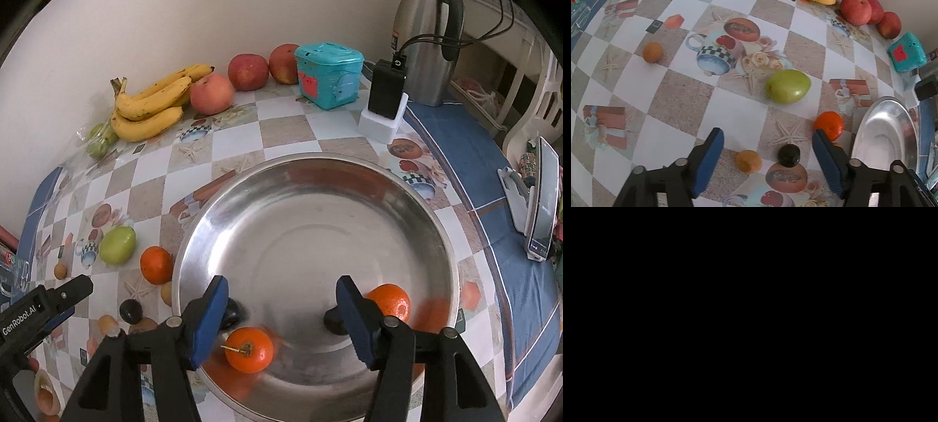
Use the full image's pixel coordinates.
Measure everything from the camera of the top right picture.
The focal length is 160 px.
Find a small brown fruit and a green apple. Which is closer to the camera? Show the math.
Small brown fruit: at (748, 161), depth ≈ 14.1 cm
Green apple: at (788, 86), depth ≈ 16.7 cm
Compare the depths: 14.1 < 16.7
Closer: small brown fruit
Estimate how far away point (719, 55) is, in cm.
19.4
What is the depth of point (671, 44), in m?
0.181
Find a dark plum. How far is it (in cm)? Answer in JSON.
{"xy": [789, 155], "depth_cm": 15.5}
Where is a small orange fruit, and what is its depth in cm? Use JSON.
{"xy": [653, 52], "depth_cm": 15.2}
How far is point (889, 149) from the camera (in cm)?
22.1
